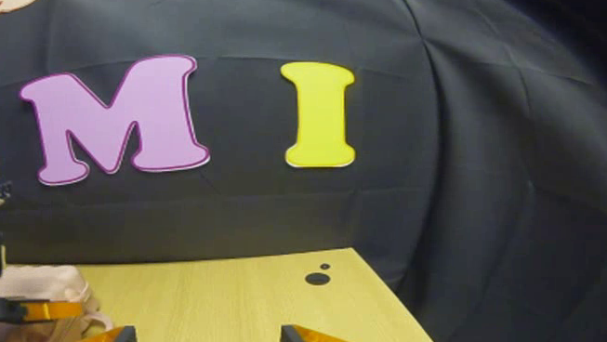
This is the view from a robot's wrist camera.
Q: What's the z-distance of the spot at <123, 20> from the camera? Tell me briefly.
A: The spot at <123, 20> sits 46.3 cm from the camera.
Q: Checking: how far is the spot at <39, 128> from my camera right now? Answer in a sentence.
A: The range from the camera to the spot at <39, 128> is 41.8 cm.
Q: Who's closer to the camera, the spot at <126, 98> or the spot at <297, 221>? Answer in a sentence.
A: Looking at the spot at <126, 98> and the spot at <297, 221>, what sits nearer the lens is the spot at <126, 98>.
Q: Identify the one closer to the camera: the spot at <374, 155> or the spot at <244, 309>. Answer in a sentence.
A: Between the spot at <374, 155> and the spot at <244, 309>, the one more in the foreground is the spot at <244, 309>.
Q: Less than 80 cm between the lens and the spot at <160, 304>?
A: Yes.
Q: How much is the distance from the spot at <123, 20> to the spot at <160, 304>? Answer in a sentence.
A: Measured point to point, the spot at <123, 20> and the spot at <160, 304> are 68.0 cm apart.
